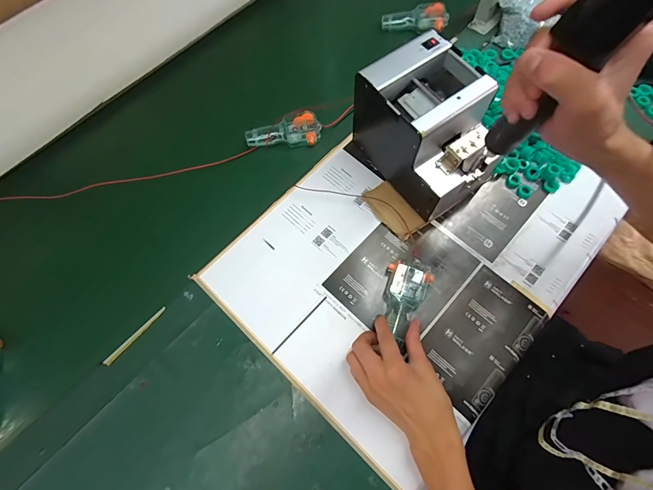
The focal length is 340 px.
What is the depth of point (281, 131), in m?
0.564
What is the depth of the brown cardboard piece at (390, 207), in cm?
51.7
